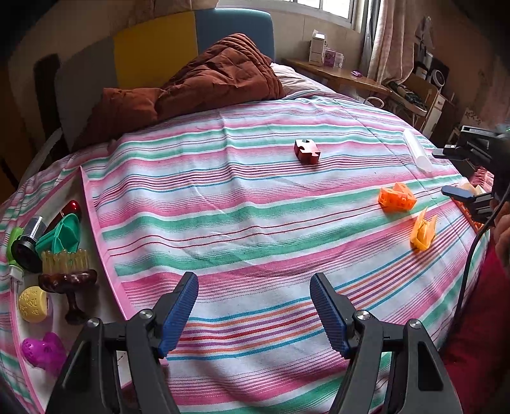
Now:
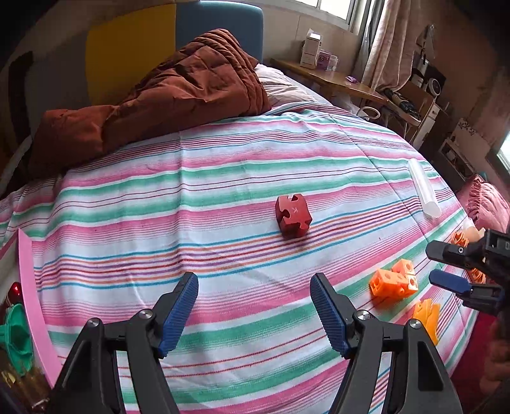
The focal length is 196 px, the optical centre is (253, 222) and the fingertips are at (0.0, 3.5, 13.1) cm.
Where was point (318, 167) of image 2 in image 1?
[324, 129]
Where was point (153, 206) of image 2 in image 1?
[206, 147]
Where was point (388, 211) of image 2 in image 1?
[382, 159]
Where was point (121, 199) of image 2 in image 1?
[179, 145]
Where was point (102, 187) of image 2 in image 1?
[161, 140]
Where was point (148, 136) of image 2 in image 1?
[191, 111]
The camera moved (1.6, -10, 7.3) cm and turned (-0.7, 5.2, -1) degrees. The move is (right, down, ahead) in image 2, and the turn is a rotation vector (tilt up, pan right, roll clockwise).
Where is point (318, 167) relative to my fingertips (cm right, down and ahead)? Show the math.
In image 1: (324, 129)
Lens distortion: too large to triangulate
Depth ≈ 26.7 cm
Right of the camera ≈ 9.6 cm
Down from the camera ≈ -8.1 cm
From the fingertips = (right, down, depth) − fingertips = (9.6, -8.1, 26.7) − (0.0, 3.5, 13.1) = (9.6, -11.6, 13.6) cm
Between the fingers? no
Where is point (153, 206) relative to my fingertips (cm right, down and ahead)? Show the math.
In image 1: (206, 147)
Lens distortion: too large to triangulate
Depth ≈ 19.1 cm
Right of the camera ≈ -10.8 cm
Down from the camera ≈ -1.7 cm
From the fingertips = (right, down, depth) − fingertips = (-10.8, -1.7, 19.1) − (0.0, 3.5, 13.1) = (-10.8, -5.2, 6.0) cm
Between the fingers? no
